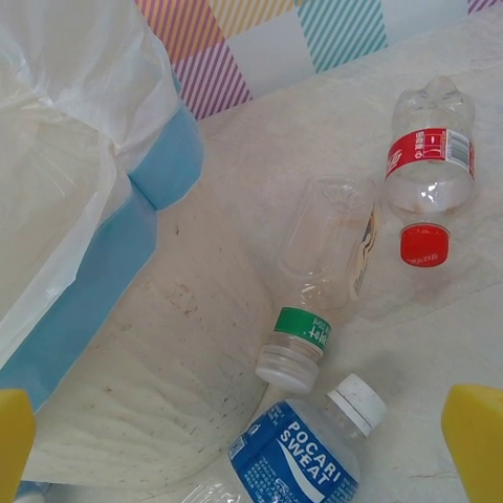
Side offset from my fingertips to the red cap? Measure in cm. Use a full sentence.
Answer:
Compared with the fingertips, the red cap sits off to the side by 12.8 cm to the right.
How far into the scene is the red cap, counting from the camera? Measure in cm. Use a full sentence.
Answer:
In this image, the depth of the red cap is roughly 27.5 cm.
